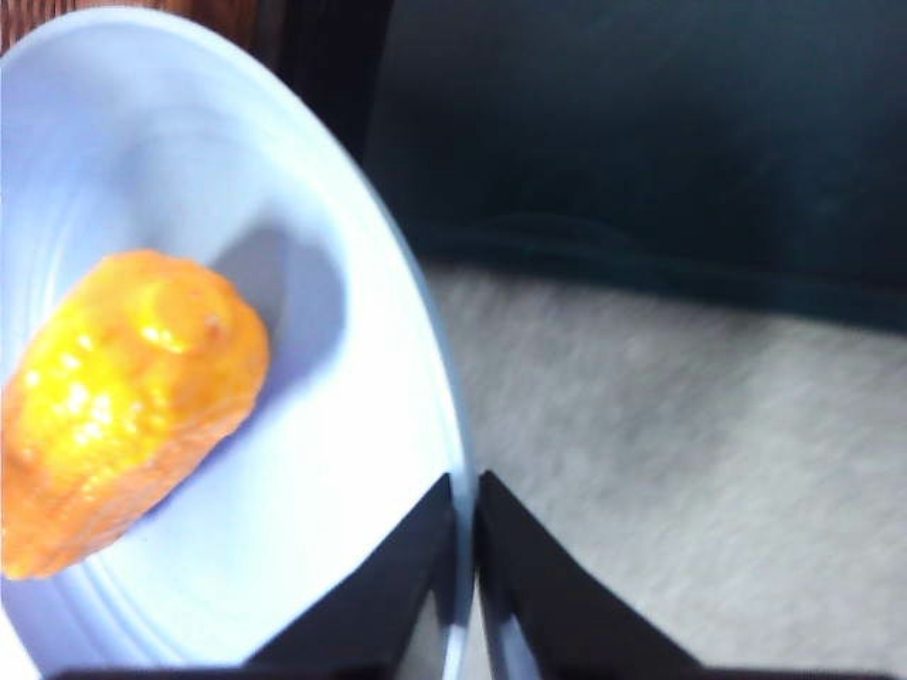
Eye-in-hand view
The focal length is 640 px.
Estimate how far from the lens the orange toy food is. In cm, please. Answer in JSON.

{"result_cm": 12.8}

